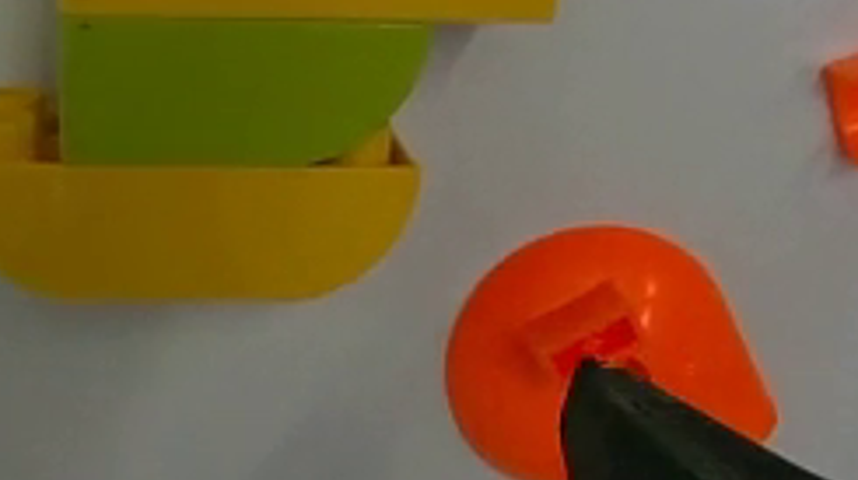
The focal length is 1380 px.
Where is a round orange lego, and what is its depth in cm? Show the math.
Position in the image: (618, 296)
Opposite edges: (446, 386), (732, 319)
Apparent size = sqrt((732 - 446)^2 + (386 - 319)^2) = 294 px
Actual size ≈ 4.7 cm
Depth = focal length * actual size / apparent size = 1380 * 4.7 / 294 = 22.1 cm
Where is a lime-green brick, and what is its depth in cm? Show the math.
Position in the image: (159, 89)
Opposite edges: (61, 92), (407, 92)
Apparent size = 407 - 61 = 346 px
Actual size ≈ 4.5 cm
Depth = focal length * actual size / apparent size = 1380 * 4.5 / 346 = 17.9 cm
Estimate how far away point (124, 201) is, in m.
0.18
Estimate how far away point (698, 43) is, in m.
0.21
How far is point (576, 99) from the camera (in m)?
0.21
